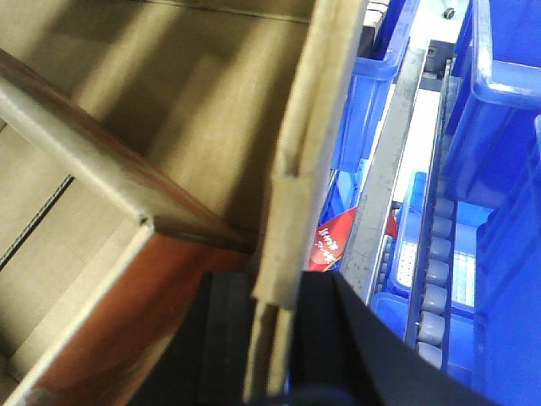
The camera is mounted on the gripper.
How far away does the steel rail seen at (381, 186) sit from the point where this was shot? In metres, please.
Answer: I'd say 0.533m.
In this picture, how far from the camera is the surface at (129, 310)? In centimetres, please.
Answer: I'd estimate 13.9cm.
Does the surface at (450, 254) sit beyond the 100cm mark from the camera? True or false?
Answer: false
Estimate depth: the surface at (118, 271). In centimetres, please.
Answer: About 12.5cm from the camera.
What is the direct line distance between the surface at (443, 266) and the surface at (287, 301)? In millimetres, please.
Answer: 448mm
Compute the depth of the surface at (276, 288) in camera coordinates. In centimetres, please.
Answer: That's 8.8cm.
